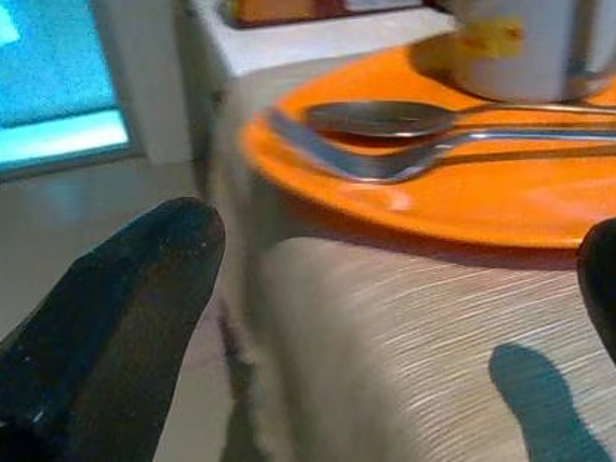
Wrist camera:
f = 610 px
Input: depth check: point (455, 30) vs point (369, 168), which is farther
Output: point (455, 30)
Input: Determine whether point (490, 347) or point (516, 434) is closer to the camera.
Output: point (516, 434)
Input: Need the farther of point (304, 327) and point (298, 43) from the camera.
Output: point (298, 43)
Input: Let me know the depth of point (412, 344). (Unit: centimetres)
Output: 14.8
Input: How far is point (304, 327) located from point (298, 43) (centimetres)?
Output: 30.5
